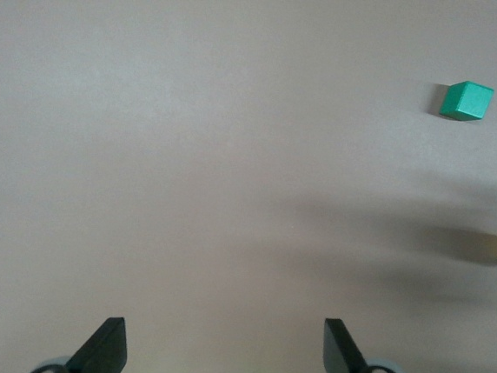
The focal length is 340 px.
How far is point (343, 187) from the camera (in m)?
0.62
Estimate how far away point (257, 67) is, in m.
0.58
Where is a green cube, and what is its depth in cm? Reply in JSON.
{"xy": [467, 100], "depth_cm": 54.5}
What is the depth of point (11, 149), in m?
0.61
